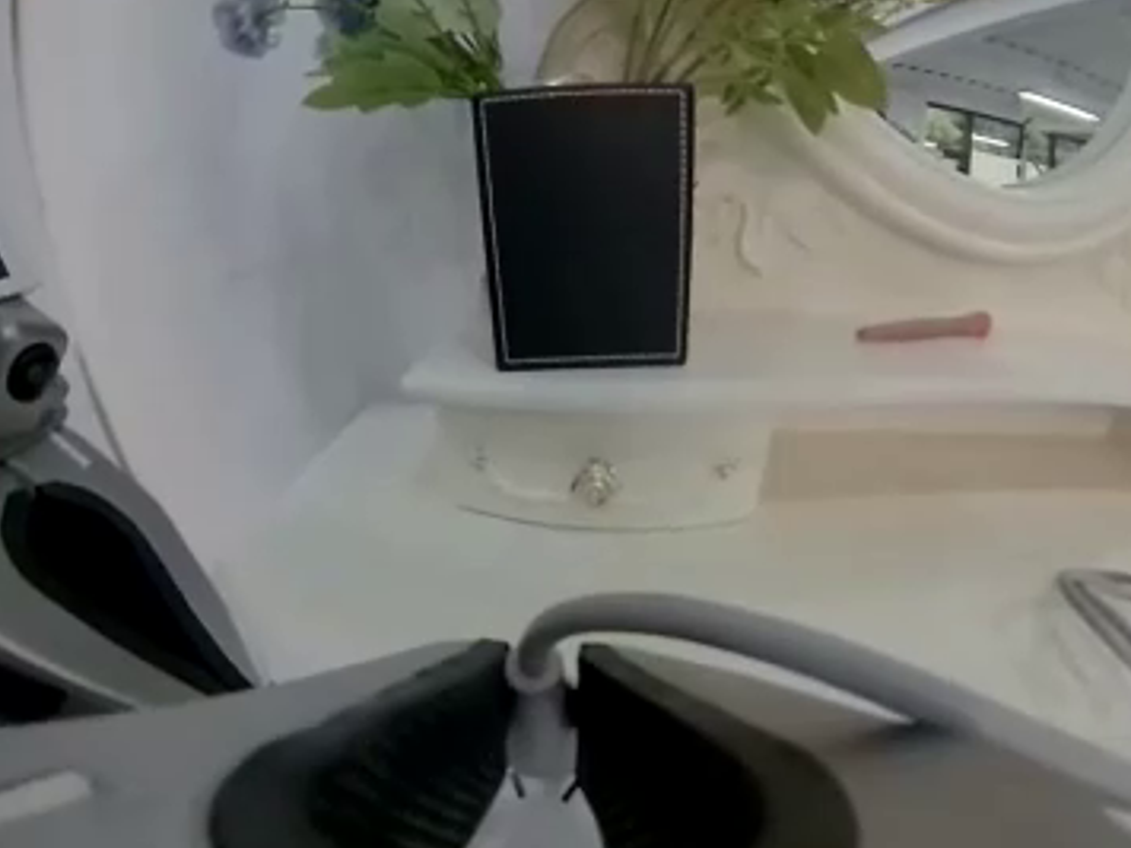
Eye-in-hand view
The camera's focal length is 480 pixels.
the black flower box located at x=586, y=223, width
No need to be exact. About 0.09 meters
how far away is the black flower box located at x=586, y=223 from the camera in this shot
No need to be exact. About 0.19 meters
